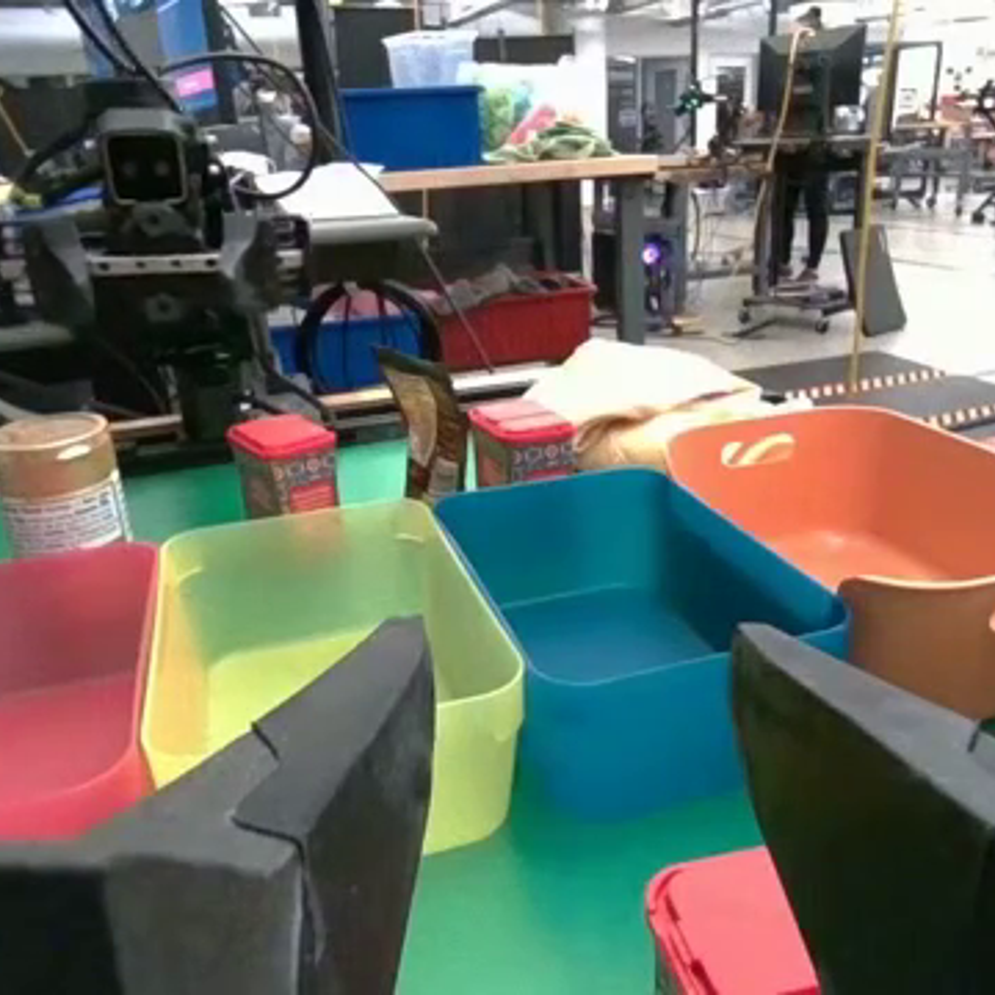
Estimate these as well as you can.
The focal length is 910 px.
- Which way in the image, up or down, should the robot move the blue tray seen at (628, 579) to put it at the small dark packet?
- up
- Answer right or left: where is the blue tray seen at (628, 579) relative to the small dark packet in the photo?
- right
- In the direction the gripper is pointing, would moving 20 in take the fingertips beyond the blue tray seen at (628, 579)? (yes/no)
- yes
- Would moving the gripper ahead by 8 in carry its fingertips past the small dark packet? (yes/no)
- no
